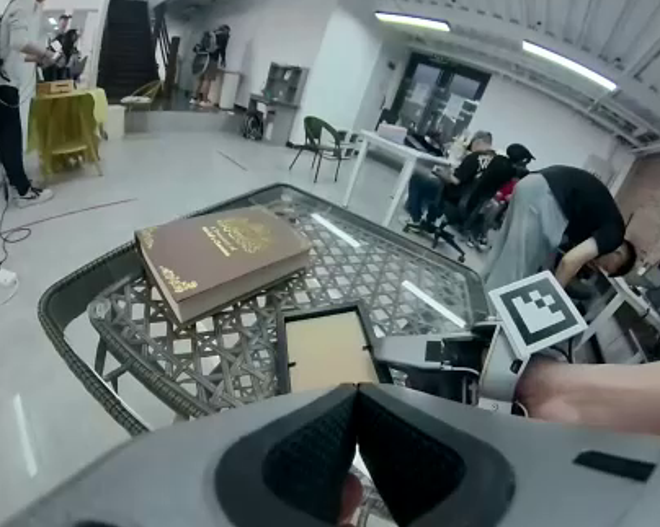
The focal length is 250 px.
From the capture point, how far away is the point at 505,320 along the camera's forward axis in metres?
0.17

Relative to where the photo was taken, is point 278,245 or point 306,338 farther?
point 278,245

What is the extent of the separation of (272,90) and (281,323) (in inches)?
185.01

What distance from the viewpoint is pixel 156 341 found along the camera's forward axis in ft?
0.79

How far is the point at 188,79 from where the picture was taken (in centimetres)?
376.7

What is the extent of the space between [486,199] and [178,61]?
222.74 inches

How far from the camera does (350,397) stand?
9.5 centimetres

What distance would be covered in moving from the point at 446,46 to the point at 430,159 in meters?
3.54

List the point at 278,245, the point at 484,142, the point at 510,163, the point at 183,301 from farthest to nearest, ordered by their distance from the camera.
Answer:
the point at 484,142
the point at 510,163
the point at 278,245
the point at 183,301

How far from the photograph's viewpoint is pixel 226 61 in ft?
13.05

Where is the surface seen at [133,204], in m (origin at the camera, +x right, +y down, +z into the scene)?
(-1.413, -0.415, 1.503)

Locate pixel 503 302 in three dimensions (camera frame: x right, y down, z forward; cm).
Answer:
(14.5, 3.3, 17.6)

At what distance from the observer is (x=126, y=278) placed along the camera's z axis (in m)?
0.29

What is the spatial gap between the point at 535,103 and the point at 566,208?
13.617 ft

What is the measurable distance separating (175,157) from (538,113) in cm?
552.2

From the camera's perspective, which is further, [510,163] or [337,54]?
[337,54]

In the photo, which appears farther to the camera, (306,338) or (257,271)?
(257,271)

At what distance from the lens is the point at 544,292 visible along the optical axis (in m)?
0.16

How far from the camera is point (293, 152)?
12.093 feet

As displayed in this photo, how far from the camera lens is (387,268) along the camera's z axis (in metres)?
0.50

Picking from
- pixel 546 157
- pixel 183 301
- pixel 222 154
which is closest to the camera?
pixel 183 301

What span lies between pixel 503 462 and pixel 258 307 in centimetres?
31.7

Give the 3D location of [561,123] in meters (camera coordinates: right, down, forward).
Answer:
(3.920, -2.454, 2.829)
